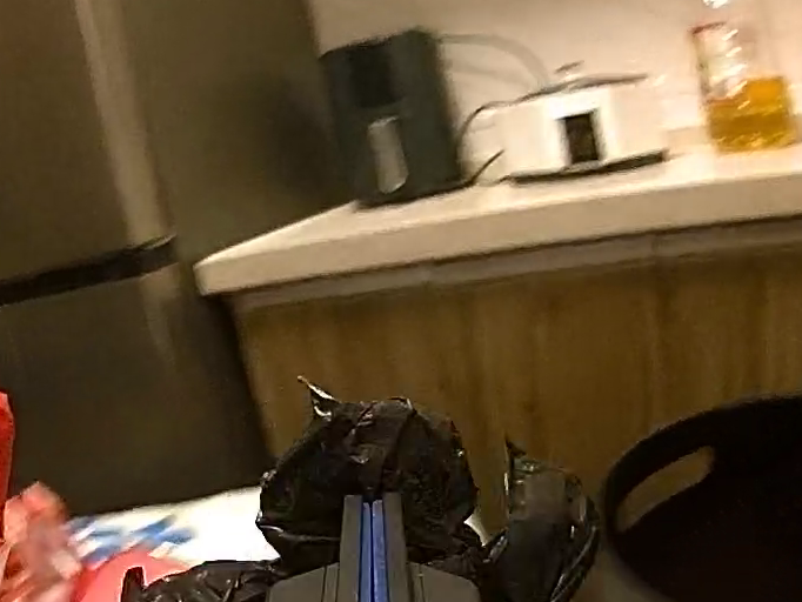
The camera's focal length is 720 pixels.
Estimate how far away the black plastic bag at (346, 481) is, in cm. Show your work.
Actual size ≈ 4.1 cm
Endpoints: (265, 479), (474, 485)
Size in the image = √((474 − 265)² + (485 − 479)²) = 209 px
Distance = focal length × actual size / size in the image = 720 × 4.1 / 209 = 14.1 cm
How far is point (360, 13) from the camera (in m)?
1.385
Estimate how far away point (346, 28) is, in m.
1.407
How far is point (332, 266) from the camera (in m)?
0.960
